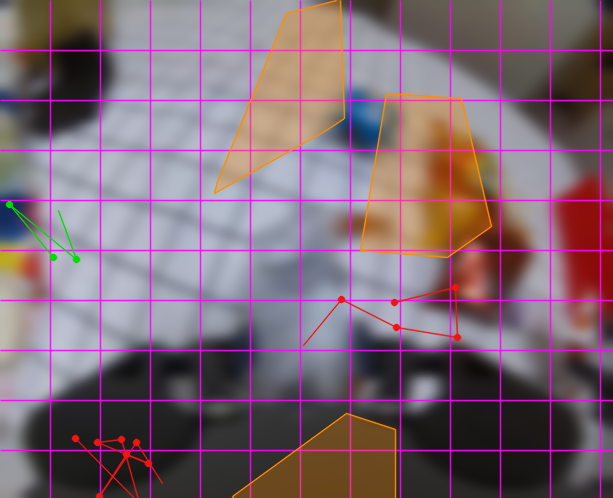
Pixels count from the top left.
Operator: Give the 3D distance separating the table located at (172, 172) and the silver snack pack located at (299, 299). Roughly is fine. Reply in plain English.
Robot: The distance from the table located at (172, 172) to the silver snack pack located at (299, 299) is 150 mm.
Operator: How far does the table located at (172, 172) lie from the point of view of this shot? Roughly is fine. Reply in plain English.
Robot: The table located at (172, 172) sits 203 mm from the camera.
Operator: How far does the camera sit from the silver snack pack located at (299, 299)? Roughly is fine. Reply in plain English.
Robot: The silver snack pack located at (299, 299) lies at roughly 131 mm from the camera.
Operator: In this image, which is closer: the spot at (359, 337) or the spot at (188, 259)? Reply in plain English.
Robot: Between the spot at (359, 337) and the spot at (188, 259), the one more in the foreground is the spot at (359, 337).
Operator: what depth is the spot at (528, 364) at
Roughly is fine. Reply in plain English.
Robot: From where the picture was taken, the spot at (528, 364) is about 215 mm away.
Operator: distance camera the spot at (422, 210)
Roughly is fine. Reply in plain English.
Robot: In this image, the depth of the spot at (422, 210) is roughly 244 mm.
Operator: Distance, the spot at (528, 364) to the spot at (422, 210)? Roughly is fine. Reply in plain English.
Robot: The actual distance between the spot at (528, 364) and the spot at (422, 210) is close to 205 mm.
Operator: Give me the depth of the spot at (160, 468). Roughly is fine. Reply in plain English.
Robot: The estimated depth of the spot at (160, 468) from the camera is 38 mm.
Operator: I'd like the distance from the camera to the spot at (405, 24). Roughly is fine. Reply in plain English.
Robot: The spot at (405, 24) lies at roughly 781 mm from the camera.
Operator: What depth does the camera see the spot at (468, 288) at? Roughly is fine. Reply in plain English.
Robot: The camera sees the spot at (468, 288) at a depth of 192 mm.
